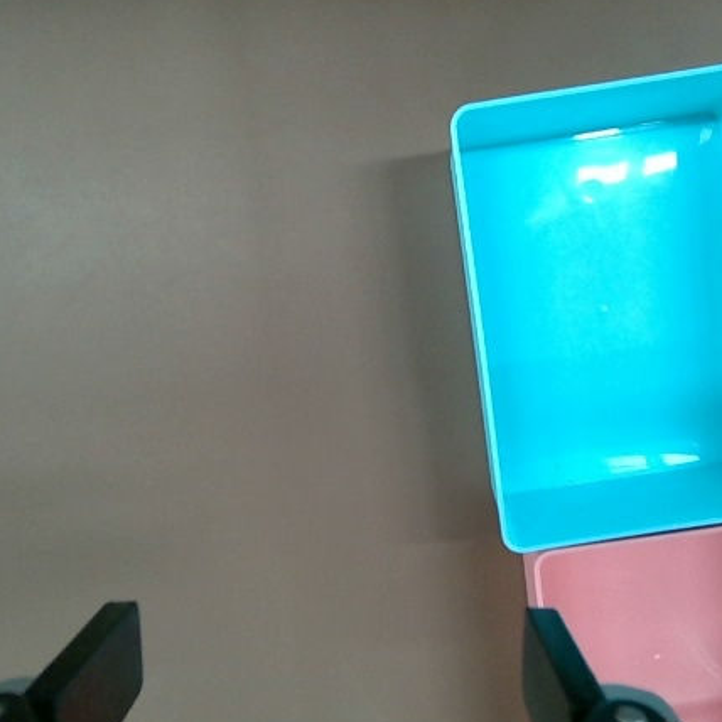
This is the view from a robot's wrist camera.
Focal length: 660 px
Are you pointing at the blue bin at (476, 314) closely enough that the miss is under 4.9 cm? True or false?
false
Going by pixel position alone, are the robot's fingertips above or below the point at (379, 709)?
above
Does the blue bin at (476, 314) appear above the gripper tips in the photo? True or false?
true
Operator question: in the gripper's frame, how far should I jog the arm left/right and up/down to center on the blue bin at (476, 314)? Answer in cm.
right: 8.1 cm, then up: 7.4 cm
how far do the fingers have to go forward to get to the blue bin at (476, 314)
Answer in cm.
30.5 cm
